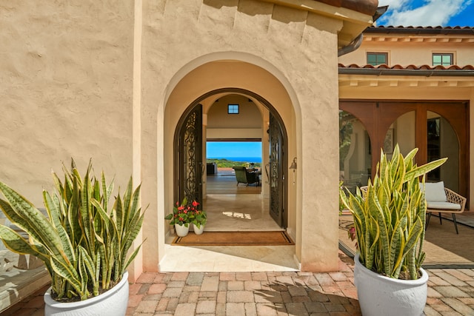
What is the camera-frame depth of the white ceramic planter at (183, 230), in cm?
434.0
